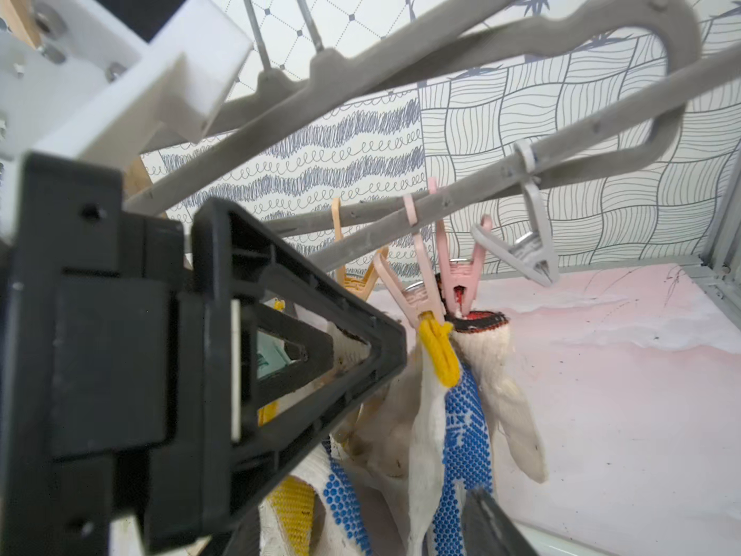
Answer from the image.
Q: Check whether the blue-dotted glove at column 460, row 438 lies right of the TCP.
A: Yes
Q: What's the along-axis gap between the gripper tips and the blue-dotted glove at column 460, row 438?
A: Approx. 96 mm.
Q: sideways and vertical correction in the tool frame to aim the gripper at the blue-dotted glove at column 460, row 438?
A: Right by 60 mm / down by 71 mm.
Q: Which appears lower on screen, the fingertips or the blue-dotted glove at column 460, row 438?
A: The fingertips.
